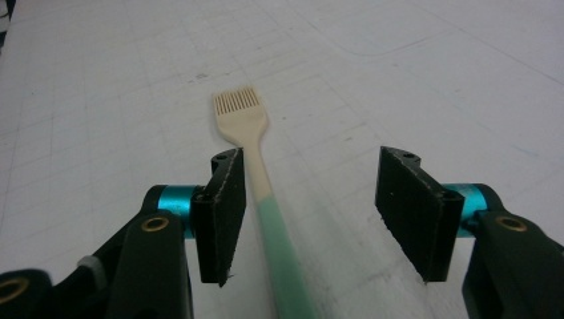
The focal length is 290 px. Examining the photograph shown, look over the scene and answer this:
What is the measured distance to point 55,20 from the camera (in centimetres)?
31.4

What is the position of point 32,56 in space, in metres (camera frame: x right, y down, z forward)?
(-0.233, -0.096, 0.269)

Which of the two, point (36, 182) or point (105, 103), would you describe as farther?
point (105, 103)

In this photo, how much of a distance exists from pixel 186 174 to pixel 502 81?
0.216 m

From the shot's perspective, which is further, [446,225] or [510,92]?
[510,92]

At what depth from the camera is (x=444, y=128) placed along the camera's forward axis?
173 mm

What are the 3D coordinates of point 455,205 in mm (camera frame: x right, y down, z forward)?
(43, 11, 71)

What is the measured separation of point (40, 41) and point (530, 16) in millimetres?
450

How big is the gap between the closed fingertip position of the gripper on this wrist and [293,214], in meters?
0.040

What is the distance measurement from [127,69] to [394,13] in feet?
0.790

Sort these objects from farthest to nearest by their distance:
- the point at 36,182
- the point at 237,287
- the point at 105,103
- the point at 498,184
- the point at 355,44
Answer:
the point at 355,44, the point at 105,103, the point at 36,182, the point at 498,184, the point at 237,287

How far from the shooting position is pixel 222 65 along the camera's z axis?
0.233 meters

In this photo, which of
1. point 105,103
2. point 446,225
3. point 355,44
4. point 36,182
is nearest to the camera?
point 446,225

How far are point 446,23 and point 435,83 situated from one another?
87 mm

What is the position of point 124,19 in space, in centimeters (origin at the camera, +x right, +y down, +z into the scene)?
(-16.5, -14.7, 30.2)

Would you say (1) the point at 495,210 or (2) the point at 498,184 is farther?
(2) the point at 498,184

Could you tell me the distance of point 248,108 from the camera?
0.195 metres

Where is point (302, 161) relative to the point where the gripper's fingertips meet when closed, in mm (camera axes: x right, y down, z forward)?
(3, -5, 54)

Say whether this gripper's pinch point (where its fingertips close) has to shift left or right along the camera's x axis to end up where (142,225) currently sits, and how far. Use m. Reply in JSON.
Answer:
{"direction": "left", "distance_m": 0.040}

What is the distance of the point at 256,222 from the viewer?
0.145 m

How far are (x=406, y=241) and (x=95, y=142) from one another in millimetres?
194

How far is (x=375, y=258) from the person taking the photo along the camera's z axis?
129 millimetres

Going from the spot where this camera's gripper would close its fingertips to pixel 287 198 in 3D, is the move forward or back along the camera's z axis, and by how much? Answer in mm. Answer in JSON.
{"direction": "forward", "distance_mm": 39}

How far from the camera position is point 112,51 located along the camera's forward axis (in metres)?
0.263

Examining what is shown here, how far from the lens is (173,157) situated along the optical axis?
0.176 metres

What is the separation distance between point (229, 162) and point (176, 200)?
0.070 ft

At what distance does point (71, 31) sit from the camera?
0.295 m
